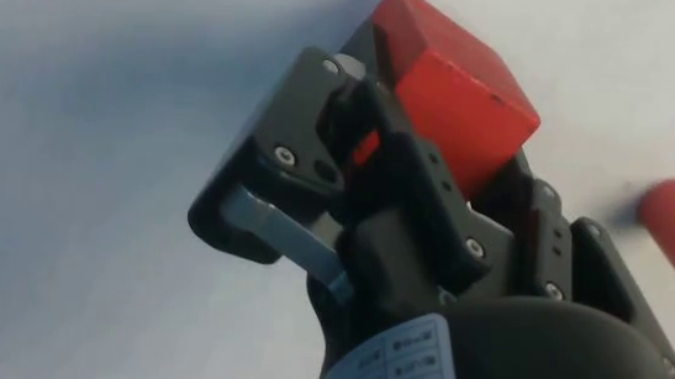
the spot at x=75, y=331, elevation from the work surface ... 0.0 cm
